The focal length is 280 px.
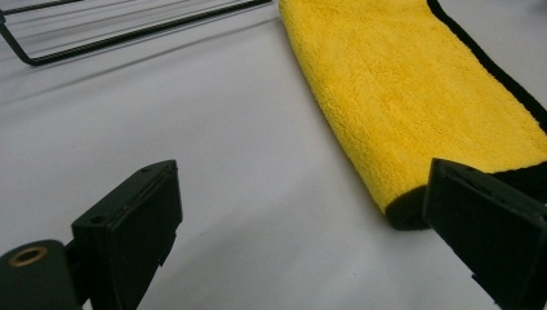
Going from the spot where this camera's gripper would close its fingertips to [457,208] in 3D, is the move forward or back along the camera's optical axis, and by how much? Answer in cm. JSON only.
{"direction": "back", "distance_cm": 3.5}

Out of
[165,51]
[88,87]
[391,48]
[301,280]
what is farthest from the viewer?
[391,48]

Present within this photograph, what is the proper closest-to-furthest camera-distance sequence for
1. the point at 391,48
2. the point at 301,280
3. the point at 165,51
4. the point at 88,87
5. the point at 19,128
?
the point at 301,280
the point at 19,128
the point at 88,87
the point at 165,51
the point at 391,48

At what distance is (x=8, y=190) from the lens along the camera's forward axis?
12.9 centimetres

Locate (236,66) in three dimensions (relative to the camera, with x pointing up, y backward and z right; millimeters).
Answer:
(64, -201, -27)

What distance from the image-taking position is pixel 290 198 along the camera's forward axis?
0.146 metres

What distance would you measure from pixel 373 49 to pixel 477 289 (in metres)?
0.170

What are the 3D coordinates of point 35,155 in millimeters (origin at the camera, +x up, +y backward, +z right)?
(0, -141, -121)

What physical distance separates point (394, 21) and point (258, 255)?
23.8cm

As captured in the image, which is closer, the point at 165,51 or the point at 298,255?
the point at 298,255

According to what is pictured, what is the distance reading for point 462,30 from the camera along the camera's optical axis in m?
0.271

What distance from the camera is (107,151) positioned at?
0.148m

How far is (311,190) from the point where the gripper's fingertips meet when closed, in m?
0.040

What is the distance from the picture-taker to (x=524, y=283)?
61 millimetres

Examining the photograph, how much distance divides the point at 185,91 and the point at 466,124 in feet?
0.618

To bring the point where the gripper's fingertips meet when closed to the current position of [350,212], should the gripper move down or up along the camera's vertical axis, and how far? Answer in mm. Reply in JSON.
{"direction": "down", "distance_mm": 22}

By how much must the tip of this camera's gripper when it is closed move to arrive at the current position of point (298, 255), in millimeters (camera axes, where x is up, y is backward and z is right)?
(-39, -16, 2)

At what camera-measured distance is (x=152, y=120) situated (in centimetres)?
16.3

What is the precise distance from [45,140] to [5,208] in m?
0.039

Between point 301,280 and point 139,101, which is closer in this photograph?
point 301,280

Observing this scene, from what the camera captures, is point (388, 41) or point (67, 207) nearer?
point (67, 207)

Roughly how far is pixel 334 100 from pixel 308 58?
4.2cm

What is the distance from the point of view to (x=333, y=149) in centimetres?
16.9

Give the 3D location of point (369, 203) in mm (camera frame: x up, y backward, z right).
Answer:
(-26, -150, 51)

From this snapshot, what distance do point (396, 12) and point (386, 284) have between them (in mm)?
244

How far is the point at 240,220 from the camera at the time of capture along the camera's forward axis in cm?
13.5

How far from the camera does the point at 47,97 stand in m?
0.163
